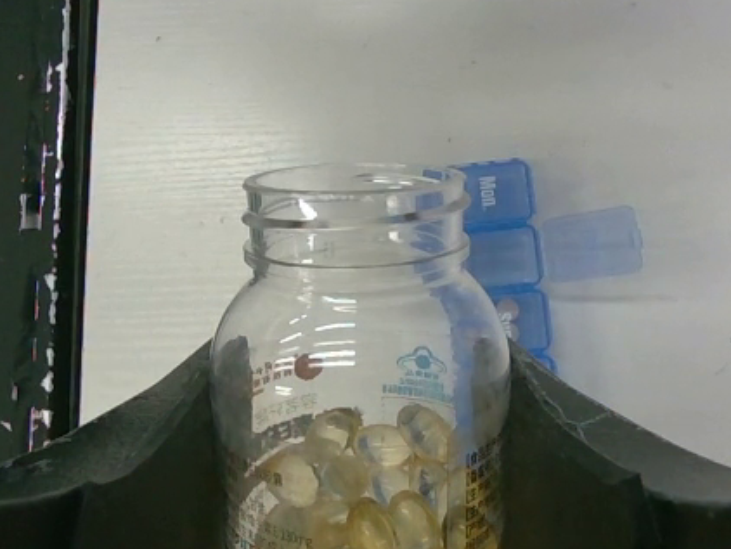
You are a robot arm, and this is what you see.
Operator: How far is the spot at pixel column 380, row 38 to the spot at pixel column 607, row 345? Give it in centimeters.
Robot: 18.0 cm
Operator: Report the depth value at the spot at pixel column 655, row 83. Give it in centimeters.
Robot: 31.2 cm
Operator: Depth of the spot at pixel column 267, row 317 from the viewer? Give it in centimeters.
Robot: 10.4 cm
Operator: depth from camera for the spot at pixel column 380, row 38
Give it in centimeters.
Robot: 32.9 cm
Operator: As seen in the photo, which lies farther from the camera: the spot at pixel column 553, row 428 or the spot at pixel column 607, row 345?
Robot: the spot at pixel column 607, row 345
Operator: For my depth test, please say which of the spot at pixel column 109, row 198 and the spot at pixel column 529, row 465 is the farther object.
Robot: the spot at pixel column 109, row 198
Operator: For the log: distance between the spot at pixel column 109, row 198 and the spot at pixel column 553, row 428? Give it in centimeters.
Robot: 29.3 cm
